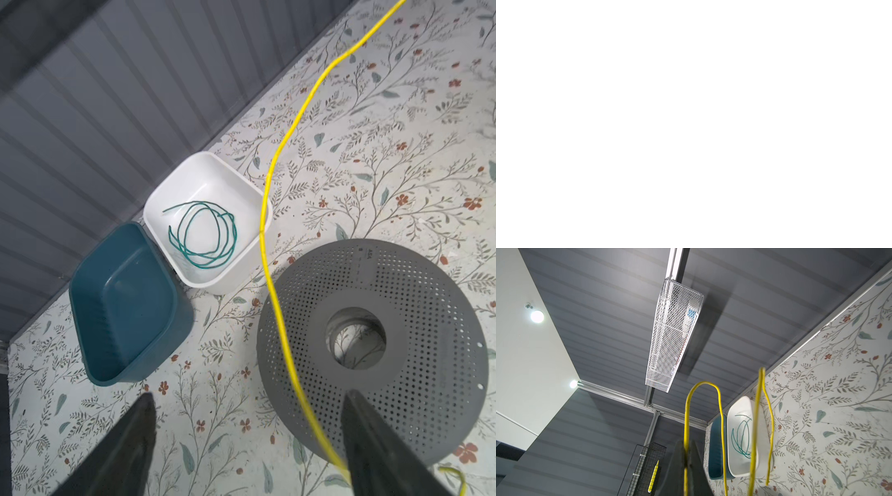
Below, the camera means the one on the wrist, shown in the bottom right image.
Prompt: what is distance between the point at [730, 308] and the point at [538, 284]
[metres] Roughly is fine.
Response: approximately 0.69 metres

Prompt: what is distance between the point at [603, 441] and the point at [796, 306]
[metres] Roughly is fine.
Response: approximately 1.07 metres

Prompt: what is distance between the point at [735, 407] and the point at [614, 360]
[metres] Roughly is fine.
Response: approximately 0.63 metres

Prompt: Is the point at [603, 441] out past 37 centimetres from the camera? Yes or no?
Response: yes

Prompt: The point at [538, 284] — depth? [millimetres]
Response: approximately 500 millimetres

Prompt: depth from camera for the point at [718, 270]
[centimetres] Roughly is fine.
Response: approximately 38 centimetres

